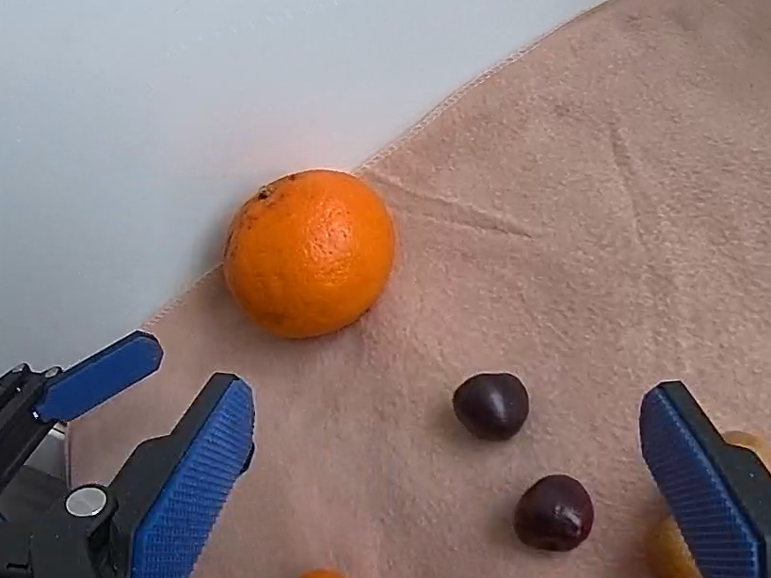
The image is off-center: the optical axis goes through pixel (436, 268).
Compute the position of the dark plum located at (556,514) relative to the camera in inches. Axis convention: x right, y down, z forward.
(1.3, 3.3, 6.1)
